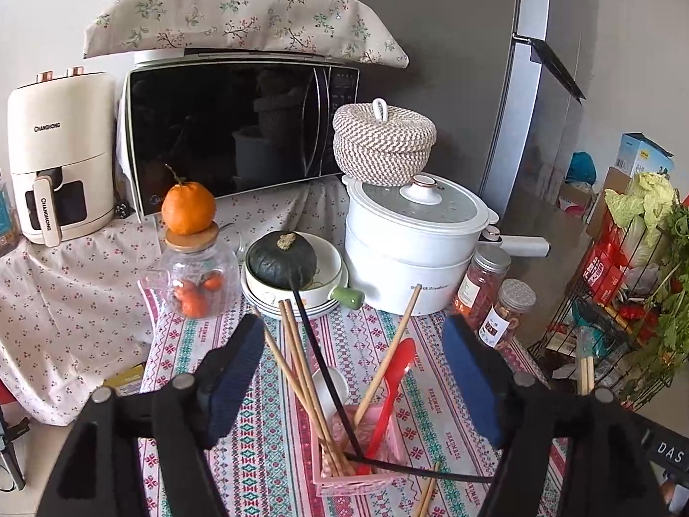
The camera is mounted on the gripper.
Cutting the print down the middle and keeping only the right piece, would you still have most of the microwave @ (237, 123)? Answer: no
If this shot were displayed unmirrored, unlike a selfie preview, is the dark squash @ (281, 259) on the right or left of the red spoon @ (402, 359)? Answer: left
Is a small cleared corner of the counter enough for the dark squash @ (281, 259) if it's enough for the white pot @ (410, 235)? Answer: yes
